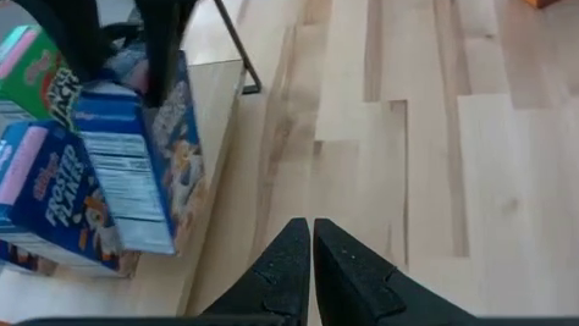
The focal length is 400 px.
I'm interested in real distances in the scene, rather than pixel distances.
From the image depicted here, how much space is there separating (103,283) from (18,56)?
19.6cm

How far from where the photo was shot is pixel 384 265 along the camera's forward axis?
76 millimetres

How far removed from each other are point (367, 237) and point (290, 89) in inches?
7.42

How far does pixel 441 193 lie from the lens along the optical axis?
0.33 meters

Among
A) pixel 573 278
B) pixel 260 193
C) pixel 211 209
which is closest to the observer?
pixel 573 278

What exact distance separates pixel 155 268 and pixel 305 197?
0.14m

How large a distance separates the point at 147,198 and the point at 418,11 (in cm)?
36.0

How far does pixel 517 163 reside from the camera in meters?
0.32

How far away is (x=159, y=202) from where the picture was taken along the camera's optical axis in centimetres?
23.8

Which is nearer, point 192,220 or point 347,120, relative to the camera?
point 192,220

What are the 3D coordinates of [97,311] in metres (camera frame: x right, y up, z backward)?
(-0.152, -0.118, -0.304)

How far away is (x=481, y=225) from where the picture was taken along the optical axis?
304 mm

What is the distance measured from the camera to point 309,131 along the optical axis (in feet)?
1.30

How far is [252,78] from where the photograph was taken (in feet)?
1.48

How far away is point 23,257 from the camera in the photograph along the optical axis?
1.013ft

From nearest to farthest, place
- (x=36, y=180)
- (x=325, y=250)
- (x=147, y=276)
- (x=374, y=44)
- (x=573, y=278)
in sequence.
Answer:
(x=325, y=250) < (x=36, y=180) < (x=573, y=278) < (x=147, y=276) < (x=374, y=44)

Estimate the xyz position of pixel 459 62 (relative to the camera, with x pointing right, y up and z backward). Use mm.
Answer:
(165, 97, -389)

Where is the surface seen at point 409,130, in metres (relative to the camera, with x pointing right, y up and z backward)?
(0.109, 0.030, -0.365)

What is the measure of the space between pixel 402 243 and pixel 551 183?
0.396 feet

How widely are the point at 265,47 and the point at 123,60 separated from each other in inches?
11.24

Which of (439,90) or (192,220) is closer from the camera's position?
(192,220)

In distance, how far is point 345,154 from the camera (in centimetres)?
37.0

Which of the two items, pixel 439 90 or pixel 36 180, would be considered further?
pixel 439 90
